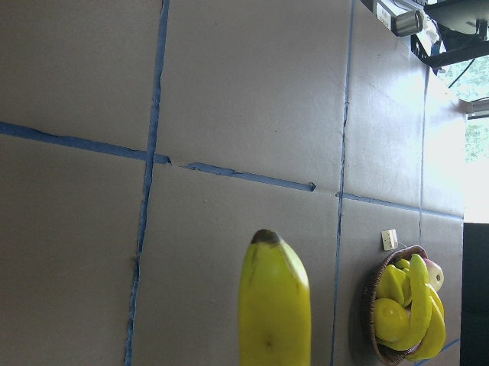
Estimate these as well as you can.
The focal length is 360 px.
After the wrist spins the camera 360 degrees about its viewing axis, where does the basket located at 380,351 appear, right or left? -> right
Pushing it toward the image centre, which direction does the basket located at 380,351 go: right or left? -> left
